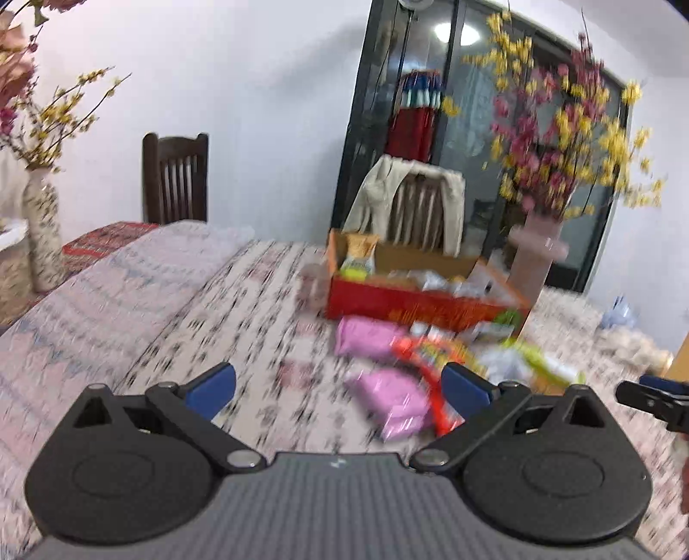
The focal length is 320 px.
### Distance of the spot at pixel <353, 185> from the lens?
73.3 in or so.

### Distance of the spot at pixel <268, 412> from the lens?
10.8 in or so.

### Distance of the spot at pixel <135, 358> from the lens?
11.0 in or so.

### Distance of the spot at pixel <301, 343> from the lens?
15.0 in or so.

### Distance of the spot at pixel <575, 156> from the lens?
19.9 in or so.

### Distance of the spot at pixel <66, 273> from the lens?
15.6 in or so.

